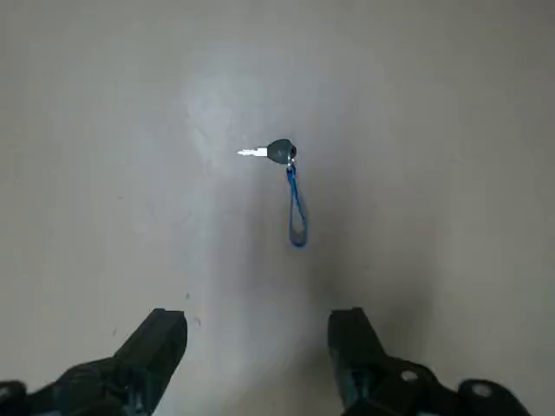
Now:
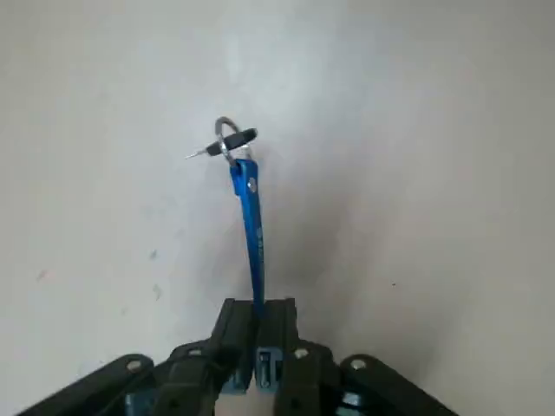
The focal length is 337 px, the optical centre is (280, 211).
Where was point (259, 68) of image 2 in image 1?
[222, 145]
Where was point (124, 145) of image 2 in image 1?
[143, 226]
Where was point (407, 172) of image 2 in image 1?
[350, 185]
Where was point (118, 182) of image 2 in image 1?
[146, 254]
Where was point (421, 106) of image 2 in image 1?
[344, 136]
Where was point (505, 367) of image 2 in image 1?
[471, 305]
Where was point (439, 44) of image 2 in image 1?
[343, 90]
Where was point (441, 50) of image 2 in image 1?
[347, 93]
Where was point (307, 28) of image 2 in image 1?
[246, 108]
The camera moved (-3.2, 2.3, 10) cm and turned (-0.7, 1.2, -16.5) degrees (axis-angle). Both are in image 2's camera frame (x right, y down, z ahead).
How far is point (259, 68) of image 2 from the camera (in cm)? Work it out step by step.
Same point in image 1: (222, 145)
Lens distortion: small
Without the rotation = (222, 145) rotated by (0.7, -1.2, 16.5) degrees = (237, 126)
Disparity in y = 126 − 68 = 58 px
Pixels from centre = 126 − 211 = -85 px
Depth = (focal length × move down − pixels from centre × move ahead) / disparity = (337 × 2.3 − (-85) × 10) / 58 = (775.1 − (-850)) / 58 = 1625.1 / 58 = 28.0 cm
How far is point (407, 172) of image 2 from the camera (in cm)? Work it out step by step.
Same point in image 1: (350, 185)
Lens distortion: small
Without the rotation = (350, 185) rotated by (0.7, -1.2, 16.5) degrees = (348, 201)
Disparity in x = 348 − 407 = -59 px
Pixels from centre = 348 − 280 = 68 px
Depth = (focal length × move right − pixels from centre × move ahead) / disparity = (337 × (-3.2) − 68 × 10) / (-59) = (-1078.4 − 680) / (-59) = -1758.4 / (-59) = 29.8 cm
